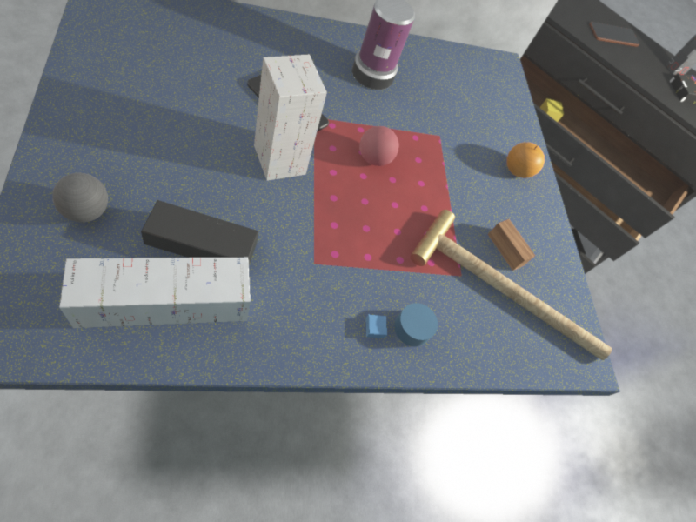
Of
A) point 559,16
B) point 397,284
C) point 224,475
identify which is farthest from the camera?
point 559,16

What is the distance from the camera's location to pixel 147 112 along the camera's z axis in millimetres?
811

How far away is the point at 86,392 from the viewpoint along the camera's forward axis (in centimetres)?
129.6

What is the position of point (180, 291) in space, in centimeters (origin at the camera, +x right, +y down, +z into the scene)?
(-20.5, 3.8, 61.1)

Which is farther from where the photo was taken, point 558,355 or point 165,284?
point 558,355

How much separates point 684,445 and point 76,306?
6.091 ft

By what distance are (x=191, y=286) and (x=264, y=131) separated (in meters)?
0.271

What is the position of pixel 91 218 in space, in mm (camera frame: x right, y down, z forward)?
(-347, -57, 674)

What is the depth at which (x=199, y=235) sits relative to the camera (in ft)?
2.254

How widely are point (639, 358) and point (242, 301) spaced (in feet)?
5.419

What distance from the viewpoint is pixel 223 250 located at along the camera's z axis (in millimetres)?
685

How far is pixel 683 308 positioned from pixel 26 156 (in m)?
2.154

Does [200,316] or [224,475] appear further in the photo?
[224,475]

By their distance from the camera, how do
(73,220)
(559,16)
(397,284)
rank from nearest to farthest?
1. (73,220)
2. (397,284)
3. (559,16)

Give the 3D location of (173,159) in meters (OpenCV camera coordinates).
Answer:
(-0.273, -0.159, 0.780)

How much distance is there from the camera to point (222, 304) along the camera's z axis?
622 mm

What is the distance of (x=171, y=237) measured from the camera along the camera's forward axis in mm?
676

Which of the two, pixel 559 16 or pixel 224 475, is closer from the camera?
pixel 224 475

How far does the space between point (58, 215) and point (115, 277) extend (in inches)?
6.83

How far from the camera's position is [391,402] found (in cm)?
147.5

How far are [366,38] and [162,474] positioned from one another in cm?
111.8

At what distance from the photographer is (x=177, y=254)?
2.317 ft

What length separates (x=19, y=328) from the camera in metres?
0.612
